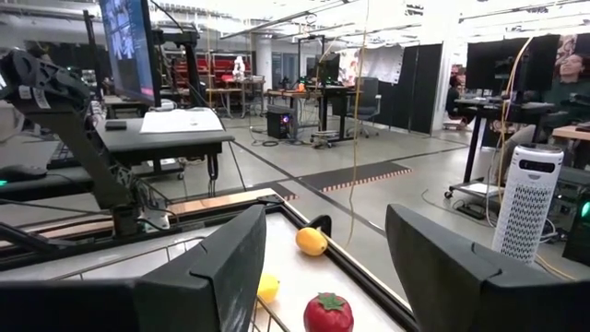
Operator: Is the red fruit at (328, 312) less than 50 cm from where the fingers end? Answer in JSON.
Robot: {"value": true}
